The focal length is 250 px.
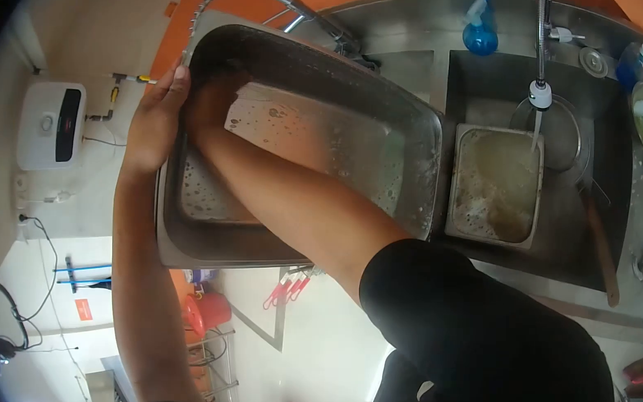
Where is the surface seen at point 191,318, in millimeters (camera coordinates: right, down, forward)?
(-1533, 1318, 2396)

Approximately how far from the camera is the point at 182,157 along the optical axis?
367mm

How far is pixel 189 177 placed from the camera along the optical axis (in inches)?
15.29

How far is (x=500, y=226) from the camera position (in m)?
0.559

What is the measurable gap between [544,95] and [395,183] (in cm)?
41.0

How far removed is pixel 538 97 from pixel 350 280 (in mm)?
450

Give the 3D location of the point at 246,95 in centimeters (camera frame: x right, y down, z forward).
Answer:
(-14.3, -19.6, 42.7)

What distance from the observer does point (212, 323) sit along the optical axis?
2.629m

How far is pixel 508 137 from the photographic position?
55.1cm

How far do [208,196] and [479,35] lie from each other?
0.647m

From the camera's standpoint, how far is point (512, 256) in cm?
67.6

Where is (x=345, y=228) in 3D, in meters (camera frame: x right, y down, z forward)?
(0.021, 0.025, 0.229)

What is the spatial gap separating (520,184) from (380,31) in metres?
0.600

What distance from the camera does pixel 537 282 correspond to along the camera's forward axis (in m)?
0.368

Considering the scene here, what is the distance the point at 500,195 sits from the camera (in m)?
0.563

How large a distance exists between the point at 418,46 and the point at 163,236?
2.494ft

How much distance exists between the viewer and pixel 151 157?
21.0cm

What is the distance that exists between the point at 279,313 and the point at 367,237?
211.9 centimetres
